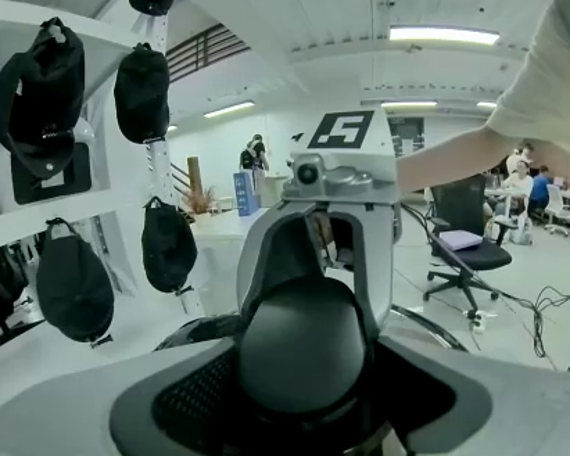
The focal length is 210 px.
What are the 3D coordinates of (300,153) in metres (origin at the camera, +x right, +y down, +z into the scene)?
(0.012, -0.063, 0.170)

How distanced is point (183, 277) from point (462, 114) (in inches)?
273.02

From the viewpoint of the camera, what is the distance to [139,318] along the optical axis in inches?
25.97

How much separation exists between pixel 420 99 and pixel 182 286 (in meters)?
5.323

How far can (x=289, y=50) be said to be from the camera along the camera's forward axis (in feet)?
8.337

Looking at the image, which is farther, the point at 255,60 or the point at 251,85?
the point at 251,85

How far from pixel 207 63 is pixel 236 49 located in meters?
0.623

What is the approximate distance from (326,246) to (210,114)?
16.386 ft

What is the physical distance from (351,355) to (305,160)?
13.8 centimetres

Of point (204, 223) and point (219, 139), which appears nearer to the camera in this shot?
point (204, 223)

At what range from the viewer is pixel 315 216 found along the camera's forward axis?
0.169 meters

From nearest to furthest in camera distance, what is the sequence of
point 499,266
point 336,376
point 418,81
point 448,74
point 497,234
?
point 336,376 → point 499,266 → point 497,234 → point 448,74 → point 418,81

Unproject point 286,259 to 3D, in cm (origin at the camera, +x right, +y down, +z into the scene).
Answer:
(0.1, 2.6, 17.1)

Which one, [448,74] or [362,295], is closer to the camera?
[362,295]

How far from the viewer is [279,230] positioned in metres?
0.160

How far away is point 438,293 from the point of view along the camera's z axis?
1.427 metres

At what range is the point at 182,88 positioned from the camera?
11.575 feet

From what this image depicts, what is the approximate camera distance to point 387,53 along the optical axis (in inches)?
87.10

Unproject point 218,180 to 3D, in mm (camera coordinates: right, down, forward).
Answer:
(-1492, -1053, 4608)

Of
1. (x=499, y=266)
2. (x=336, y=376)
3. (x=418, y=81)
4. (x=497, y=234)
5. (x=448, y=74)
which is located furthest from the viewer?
(x=418, y=81)

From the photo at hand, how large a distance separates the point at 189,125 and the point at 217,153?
3.493ft

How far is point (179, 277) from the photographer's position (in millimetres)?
546

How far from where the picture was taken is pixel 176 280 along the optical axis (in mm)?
543
